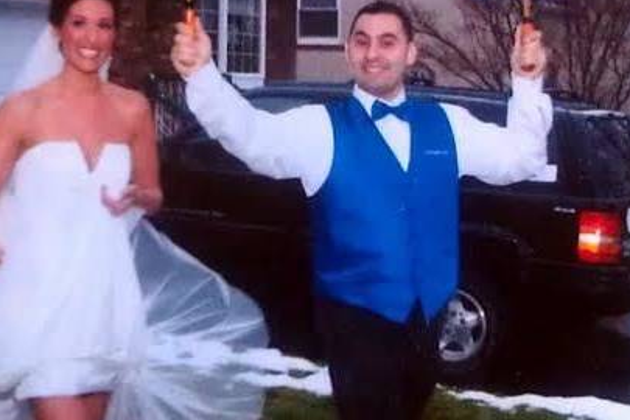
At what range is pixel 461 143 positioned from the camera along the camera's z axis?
4.15 meters

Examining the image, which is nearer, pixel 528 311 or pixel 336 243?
pixel 336 243

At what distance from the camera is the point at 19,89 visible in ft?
13.1

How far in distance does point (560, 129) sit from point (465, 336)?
153cm

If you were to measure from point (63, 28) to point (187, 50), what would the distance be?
0.43 m

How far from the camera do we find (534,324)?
9882mm

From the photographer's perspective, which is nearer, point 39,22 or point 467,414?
point 467,414

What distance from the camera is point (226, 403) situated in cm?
435

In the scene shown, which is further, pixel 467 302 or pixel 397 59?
pixel 467 302

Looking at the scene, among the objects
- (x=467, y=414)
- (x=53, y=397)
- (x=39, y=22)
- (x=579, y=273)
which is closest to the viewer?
(x=53, y=397)

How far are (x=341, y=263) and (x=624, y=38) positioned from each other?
18.2 metres

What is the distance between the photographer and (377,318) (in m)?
3.91

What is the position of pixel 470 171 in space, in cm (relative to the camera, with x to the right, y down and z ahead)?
(49, -12, 420)

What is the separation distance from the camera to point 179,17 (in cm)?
1866

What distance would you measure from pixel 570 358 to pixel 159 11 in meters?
10.1

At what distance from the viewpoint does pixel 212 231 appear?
32.9ft

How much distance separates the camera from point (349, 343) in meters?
3.93

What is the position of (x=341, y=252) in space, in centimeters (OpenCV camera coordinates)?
(8, 13, 393)

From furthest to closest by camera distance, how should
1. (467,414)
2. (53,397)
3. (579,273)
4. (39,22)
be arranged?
1. (39,22)
2. (579,273)
3. (467,414)
4. (53,397)

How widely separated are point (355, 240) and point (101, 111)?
833 mm

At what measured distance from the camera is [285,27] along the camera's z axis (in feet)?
71.6

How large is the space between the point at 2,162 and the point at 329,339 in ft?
3.59

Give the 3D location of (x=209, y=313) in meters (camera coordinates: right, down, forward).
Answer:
(-0.35, 0.34, 4.39)
